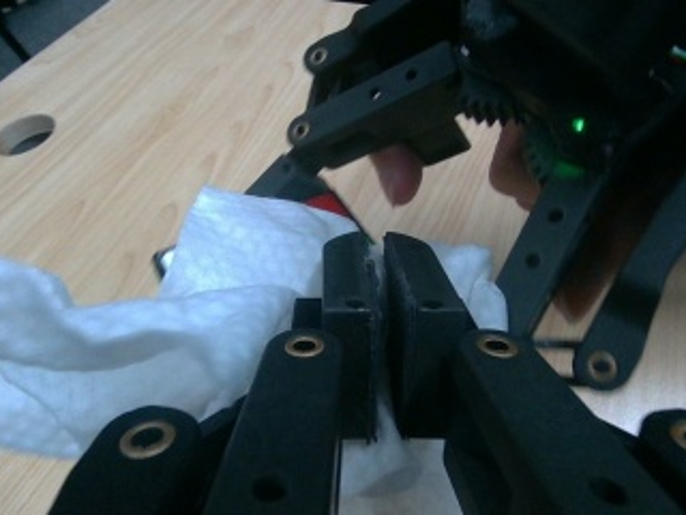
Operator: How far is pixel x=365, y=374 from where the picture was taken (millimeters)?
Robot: about 77 mm
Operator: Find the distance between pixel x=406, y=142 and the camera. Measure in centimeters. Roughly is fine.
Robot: about 14 cm
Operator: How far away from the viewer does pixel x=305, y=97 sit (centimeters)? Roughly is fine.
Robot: about 35 cm
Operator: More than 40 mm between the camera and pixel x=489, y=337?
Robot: yes
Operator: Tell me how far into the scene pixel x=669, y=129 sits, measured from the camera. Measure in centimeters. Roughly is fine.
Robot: about 10 cm
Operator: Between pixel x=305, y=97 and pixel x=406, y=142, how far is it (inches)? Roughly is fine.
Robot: about 9 in
